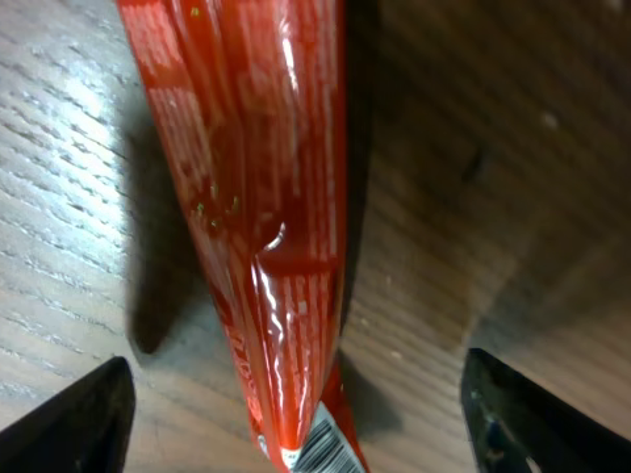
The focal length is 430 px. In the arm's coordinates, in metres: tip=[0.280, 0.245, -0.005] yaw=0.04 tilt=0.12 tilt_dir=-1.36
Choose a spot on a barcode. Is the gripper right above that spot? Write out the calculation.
Barcode: at (321, 453)
Spot straight below the gripper: (288, 391)
Error right in the picture ≈ 0.007 m
Error up in the picture ≈ -0.010 m
Picture right, in the arm's axes = (cos(yaw), sin(yaw)) = (cos(0.04), sin(0.04)) = (0.999, 0.040)
Picture up, in the arm's axes = (-sin(yaw), cos(yaw)) = (-0.040, 0.999)
Move = error right × picture right + error up × picture up = 0.007 × (0.999, 0.040) + (-0.010) × (-0.040, 0.999) = (0.007, -0.010) m
New position = tip + move = (0.280, 0.245) + (0.007, -0.010) = (0.287, 0.235) m
Distance to move = √(0.007² + (-0.010)²) = 0.012 m
Lined up (within 0.02 m)? 0.012 < 0.02, so yes
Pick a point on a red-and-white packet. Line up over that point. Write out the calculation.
Red-and-white packet: at (238, 58)
Spot straight below the gripper: (288, 391)
Error right in the picture ≈ -0.007 m
Error up in the picture ≈ 0.070 m
Picture right, in the arm's axes = (cos(yaw), sin(yaw)) = (cos(0.04), sin(0.04)) = (0.999, 0.040)
Picture up, in the arm's axes = (-sin(yaw), cos(yaw)) = (-0.040, 0.999)
Move = error right × picture right + error up × picture up = -0.007 × (0.999, 0.040) + 0.070 × (-0.040, 0.999) = (-0.010, 0.070) m
New position = tip + move = (0.280, 0.245) + (-0.010, 0.070) = (0.270, 0.315) m
Distance to move = √((-0.010)² + 0.070²) = 0.071 m
Already lined up (within 0.02 m)? 0.071 ≥ 0.02, so no
